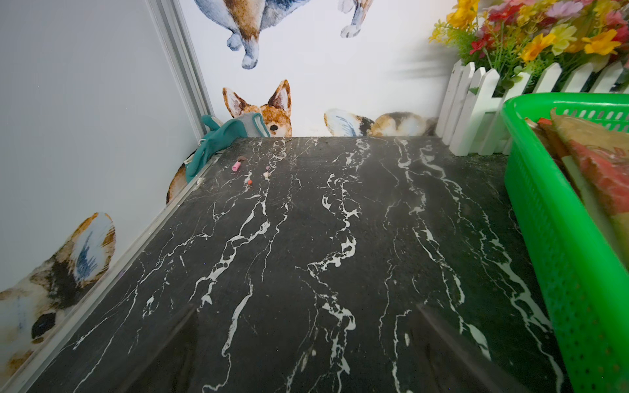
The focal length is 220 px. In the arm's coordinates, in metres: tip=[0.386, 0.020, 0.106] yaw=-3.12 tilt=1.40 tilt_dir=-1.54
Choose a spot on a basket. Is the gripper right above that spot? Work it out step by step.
Basket: pixel (555, 225)
Going straight down, the gripper lands at: (317, 390)
Error right in the picture ~ 0.157 m
Error up in the picture ~ 0.053 m
Picture right, in the arm's axes = (cos(yaw), sin(yaw)) = (cos(-3.12), sin(-3.12)) = (-1.000, -0.022)
Picture up, in the arm's axes = (-sin(yaw), cos(yaw)) = (0.022, -1.000)
Move = error right * picture right + error up * picture up = 0.157 * (-1.000, -0.022) + 0.053 * (0.022, -1.000) = (-0.156, -0.056) m
New position = tip + move = (0.386, 0.020) + (-0.156, -0.056) = (0.230, -0.036) m
Length of the move = sqrt((-0.156)**2 + (-0.056)**2) = 0.166 m
Lined up (within 0.02 m)? 0.166 >= 0.02, so no
